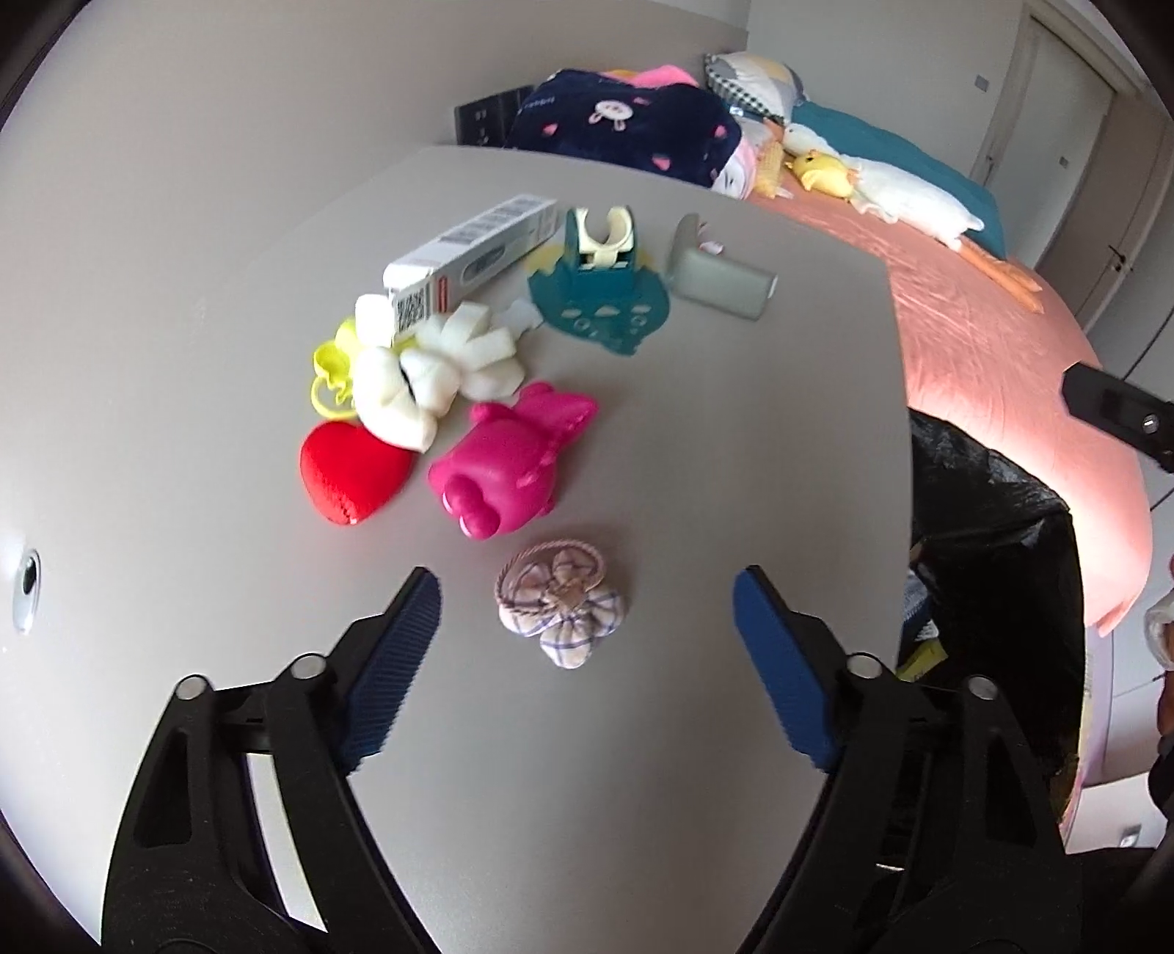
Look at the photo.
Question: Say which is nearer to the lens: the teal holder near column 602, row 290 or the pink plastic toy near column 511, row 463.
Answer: the pink plastic toy

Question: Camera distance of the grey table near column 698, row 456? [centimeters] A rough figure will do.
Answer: roughly 19 centimeters

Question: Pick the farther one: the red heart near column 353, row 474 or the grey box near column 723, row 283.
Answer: the grey box

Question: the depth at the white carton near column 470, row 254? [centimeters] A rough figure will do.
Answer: roughly 19 centimeters

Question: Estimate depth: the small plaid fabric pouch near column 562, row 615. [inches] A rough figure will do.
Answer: roughly 5 inches

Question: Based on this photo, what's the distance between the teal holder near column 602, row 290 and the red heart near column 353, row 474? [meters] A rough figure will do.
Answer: roughly 0.16 meters

